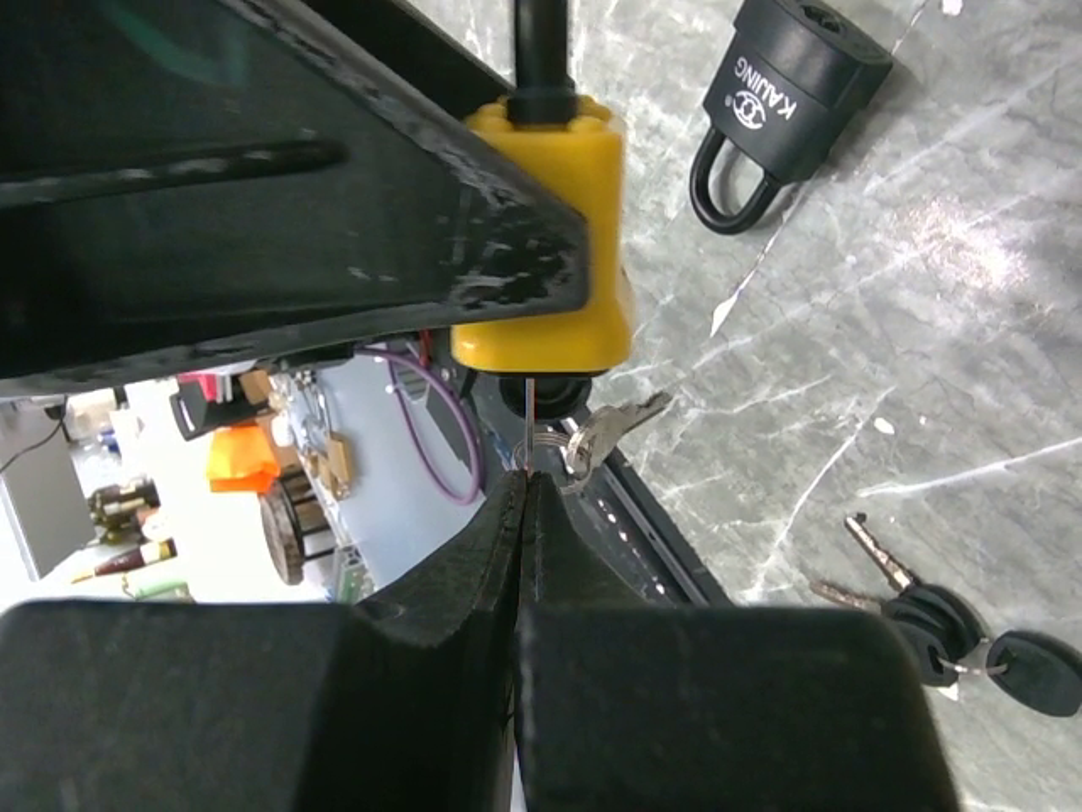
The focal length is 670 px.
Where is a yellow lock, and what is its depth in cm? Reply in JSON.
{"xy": [577, 159], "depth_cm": 8.7}
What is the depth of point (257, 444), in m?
2.364
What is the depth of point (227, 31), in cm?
7.5
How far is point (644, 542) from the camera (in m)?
0.397
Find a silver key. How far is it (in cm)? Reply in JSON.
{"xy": [900, 576], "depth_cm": 26.1}
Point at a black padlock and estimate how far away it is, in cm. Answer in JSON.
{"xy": [798, 71], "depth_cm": 22.3}
